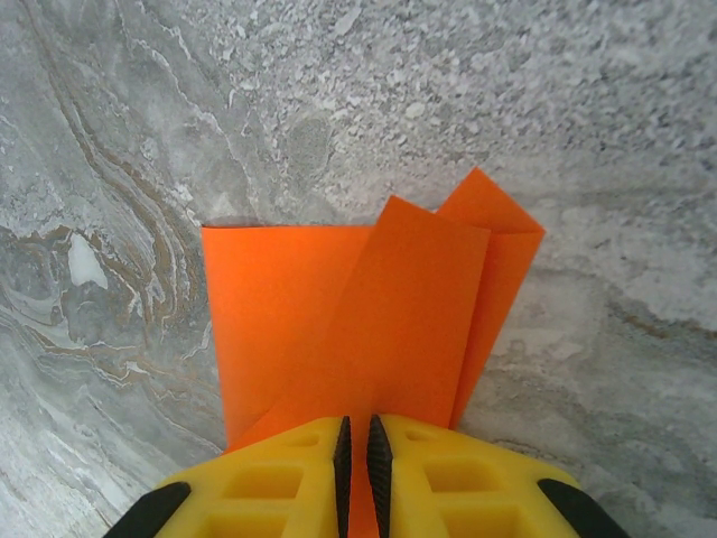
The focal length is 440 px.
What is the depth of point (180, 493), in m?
0.06
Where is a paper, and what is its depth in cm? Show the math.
Pixel: (354, 322)
Opposite edges: (239, 229), (469, 391)
Size in pixels = √((469 − 239)² + (391 − 229)²) = 281 px
True size ≈ 6.0 cm
Distance from the camera = focal length × true size ÷ size in pixels = 440 × 6.0 ÷ 281 = 9.4 cm
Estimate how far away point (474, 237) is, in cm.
7.2
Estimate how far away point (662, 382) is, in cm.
6.5
